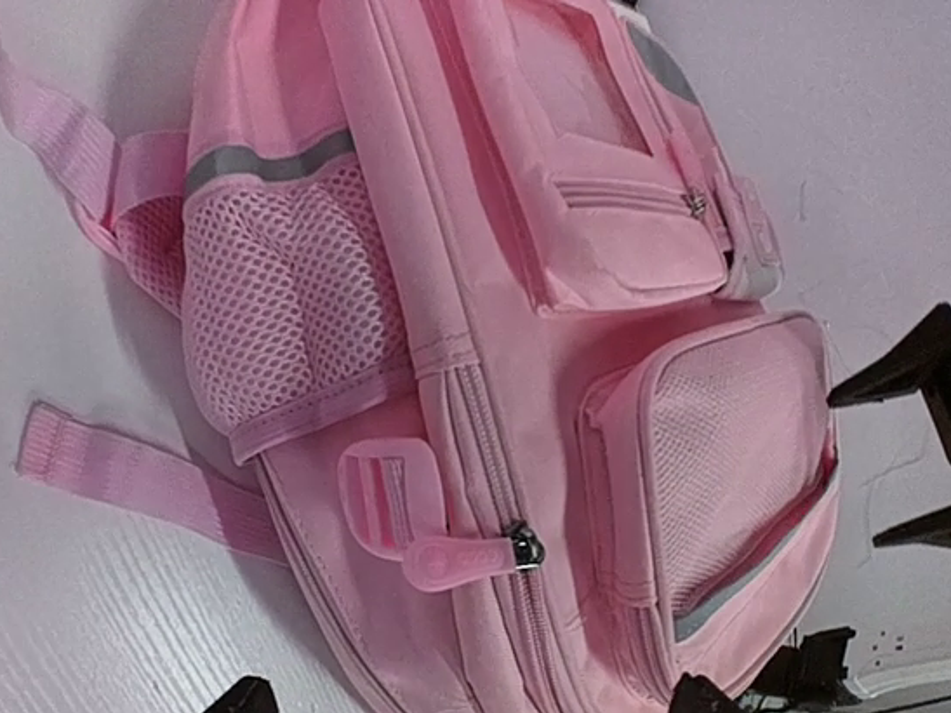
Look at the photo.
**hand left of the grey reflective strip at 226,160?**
No.

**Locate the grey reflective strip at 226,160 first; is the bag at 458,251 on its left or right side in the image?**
Right.

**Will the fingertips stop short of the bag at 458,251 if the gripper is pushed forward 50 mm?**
Yes.

